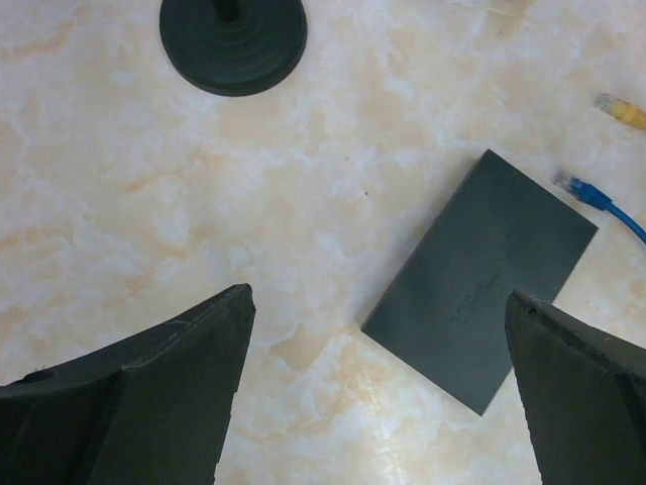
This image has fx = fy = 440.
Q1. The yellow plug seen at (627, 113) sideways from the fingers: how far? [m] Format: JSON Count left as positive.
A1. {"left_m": -0.20}

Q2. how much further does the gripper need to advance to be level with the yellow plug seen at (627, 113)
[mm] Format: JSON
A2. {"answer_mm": 222}

